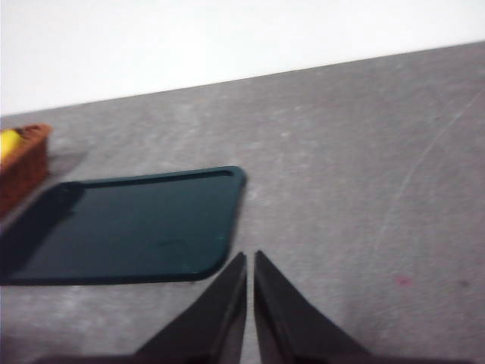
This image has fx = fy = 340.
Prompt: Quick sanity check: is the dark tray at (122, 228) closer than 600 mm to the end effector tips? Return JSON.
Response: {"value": true}

